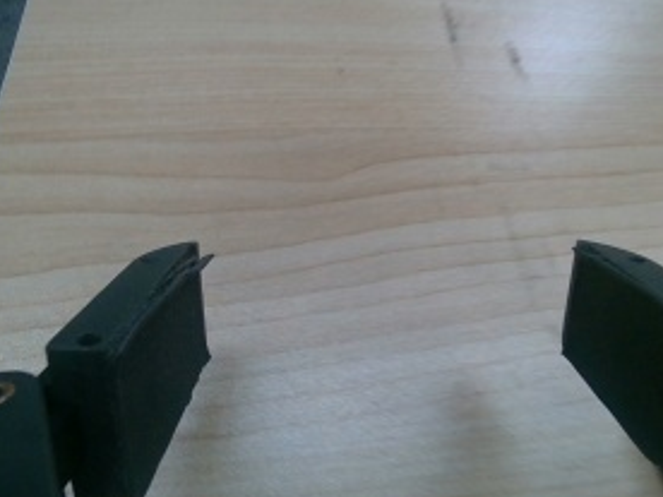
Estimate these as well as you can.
Of the point at (484, 332) and the point at (572, 85), the one farther from the camera is the point at (572, 85).
The straight-line distance between the point at (339, 198) and the point at (572, 85) is 0.098 m.
Comparing the point at (339, 198) and the point at (596, 75), the smaller distance from the camera belongs to the point at (339, 198).
The distance between the camera and the point at (637, 94) comes out to 0.182 m.
The z-distance from the camera to the point at (570, 145) is 0.167 m.
As the crow flies, the point at (484, 332) to the point at (570, 145) is 0.075 m.
Going straight from the point at (596, 75) to the point at (299, 118) covers 0.110 m.
